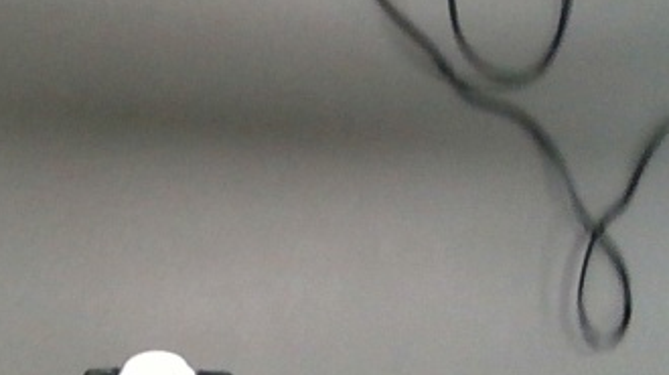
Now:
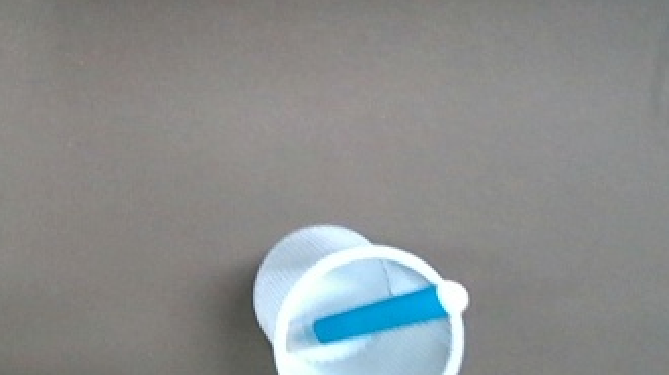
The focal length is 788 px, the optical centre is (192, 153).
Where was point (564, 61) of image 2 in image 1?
[458, 263]
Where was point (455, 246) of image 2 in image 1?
out of view
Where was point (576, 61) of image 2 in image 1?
[469, 264]
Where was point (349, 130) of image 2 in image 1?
[257, 323]
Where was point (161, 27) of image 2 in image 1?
[75, 212]
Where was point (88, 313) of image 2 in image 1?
out of view
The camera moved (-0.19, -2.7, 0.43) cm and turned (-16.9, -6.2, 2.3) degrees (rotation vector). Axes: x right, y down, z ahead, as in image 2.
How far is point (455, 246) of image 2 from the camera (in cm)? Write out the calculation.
In image 1: out of view, so can't triangulate
Depth by eye ≈ 46.5 cm
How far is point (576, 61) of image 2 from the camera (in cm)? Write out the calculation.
In image 1: (469, 264)
Lens distortion: small
With the camera's turn undone = (469, 264) rotated by (16.9, 6.2, -2.3) degrees = (571, 16)
Parallax in y = 16 - 61 = -45 px
Pixels from centre = 16 - 153 = -137 px
Depth = (focal length × move down - pixels from centre × move ahead) / parallax = (788 × (-2.7) - (-137) × 0.43) / (-45) = (-2127.6 - (-58.91)) / (-45) = -2068.69 / (-45) = 46.0 cm
